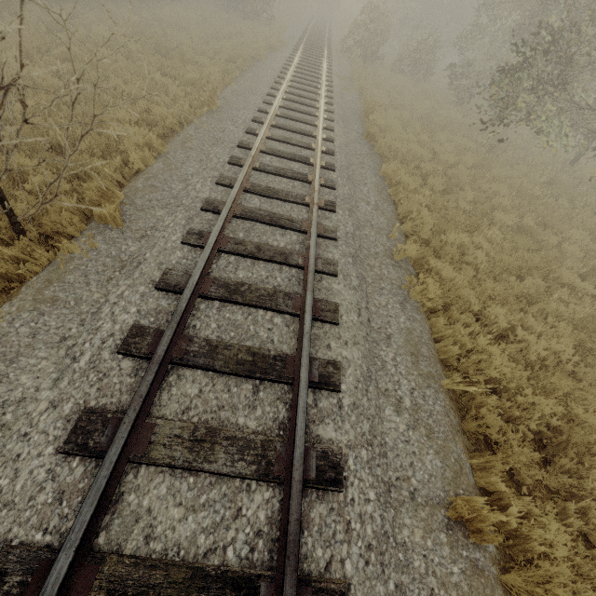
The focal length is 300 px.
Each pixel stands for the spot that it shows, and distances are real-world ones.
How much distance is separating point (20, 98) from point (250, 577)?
507cm

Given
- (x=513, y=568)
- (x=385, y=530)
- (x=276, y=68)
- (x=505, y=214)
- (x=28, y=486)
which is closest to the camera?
(x=28, y=486)

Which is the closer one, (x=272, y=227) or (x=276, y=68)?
(x=272, y=227)

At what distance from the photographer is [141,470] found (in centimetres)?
258

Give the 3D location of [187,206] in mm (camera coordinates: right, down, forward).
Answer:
(-1964, -1633, 5305)

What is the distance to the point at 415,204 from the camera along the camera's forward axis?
8.15 m

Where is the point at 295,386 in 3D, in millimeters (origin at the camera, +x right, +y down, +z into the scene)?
(-26, 992, 3324)

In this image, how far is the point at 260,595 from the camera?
2180mm

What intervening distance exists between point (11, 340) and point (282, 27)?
29526mm

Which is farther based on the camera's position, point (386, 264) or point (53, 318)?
point (386, 264)

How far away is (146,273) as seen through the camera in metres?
4.07

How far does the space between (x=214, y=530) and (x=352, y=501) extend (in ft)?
4.04

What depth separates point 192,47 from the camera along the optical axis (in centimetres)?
1530

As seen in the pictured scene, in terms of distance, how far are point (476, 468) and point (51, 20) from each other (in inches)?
750

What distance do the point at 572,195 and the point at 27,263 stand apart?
15.8m

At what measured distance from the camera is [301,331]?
3.86m

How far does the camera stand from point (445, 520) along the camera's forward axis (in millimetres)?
2967

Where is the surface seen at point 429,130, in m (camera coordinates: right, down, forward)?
(5.74, -7.28, 12.98)

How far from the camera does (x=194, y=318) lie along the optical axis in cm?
373

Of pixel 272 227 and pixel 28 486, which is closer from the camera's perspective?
pixel 28 486

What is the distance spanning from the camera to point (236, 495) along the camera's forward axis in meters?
2.60

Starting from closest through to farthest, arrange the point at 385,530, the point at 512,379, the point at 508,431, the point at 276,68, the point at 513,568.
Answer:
the point at 385,530, the point at 513,568, the point at 508,431, the point at 512,379, the point at 276,68

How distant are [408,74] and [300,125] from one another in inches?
708
